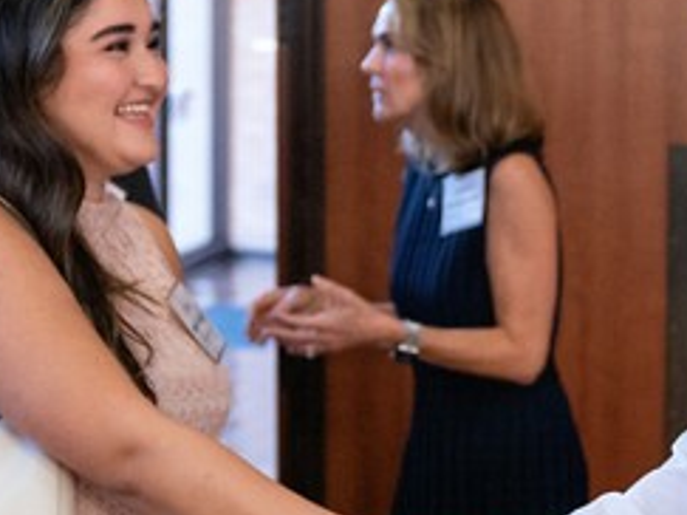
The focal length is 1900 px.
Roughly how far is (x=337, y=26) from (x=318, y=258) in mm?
431

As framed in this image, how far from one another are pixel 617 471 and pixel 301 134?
0.85 meters

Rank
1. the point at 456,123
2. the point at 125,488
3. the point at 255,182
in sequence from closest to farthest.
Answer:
the point at 125,488 → the point at 456,123 → the point at 255,182

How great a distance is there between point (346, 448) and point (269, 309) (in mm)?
482

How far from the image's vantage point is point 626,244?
3430 millimetres

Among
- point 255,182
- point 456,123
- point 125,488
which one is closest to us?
point 125,488

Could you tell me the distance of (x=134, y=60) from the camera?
2.29 m

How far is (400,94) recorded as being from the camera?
3274 mm

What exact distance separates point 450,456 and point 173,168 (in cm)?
1152

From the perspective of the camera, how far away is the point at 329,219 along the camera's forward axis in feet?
11.6

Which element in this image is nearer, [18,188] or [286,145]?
[18,188]

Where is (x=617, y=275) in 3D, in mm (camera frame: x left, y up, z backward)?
(-499, -33, -3442)

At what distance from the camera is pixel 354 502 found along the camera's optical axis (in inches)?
141

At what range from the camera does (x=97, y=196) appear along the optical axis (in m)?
2.31

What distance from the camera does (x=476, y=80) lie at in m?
3.22

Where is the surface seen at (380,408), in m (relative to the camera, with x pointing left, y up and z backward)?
(-0.07, -0.28, -3.55)

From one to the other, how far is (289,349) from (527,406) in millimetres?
461

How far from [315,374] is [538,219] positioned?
613 mm

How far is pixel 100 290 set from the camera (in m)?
2.17

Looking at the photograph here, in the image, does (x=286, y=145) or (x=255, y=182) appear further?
(x=255, y=182)

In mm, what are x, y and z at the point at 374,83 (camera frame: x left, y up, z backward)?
(-55, 307, -3356)

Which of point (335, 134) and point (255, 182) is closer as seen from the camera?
point (335, 134)

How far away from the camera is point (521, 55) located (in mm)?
3342
